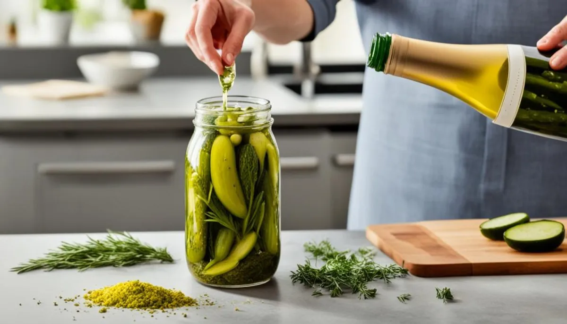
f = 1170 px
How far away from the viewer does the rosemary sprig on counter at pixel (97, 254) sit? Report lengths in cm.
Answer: 114.0 cm
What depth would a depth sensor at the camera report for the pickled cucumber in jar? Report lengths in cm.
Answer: 102.6 cm
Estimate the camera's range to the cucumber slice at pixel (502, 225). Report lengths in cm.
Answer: 117.9 cm
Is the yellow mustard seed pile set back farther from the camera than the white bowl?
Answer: no
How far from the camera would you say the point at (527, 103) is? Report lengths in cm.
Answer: 108.5 cm
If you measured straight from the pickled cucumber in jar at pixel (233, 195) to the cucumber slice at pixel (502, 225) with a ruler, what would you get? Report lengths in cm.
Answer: 30.7 cm
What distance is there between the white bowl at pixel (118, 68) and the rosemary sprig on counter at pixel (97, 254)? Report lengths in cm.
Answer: 108.3 cm
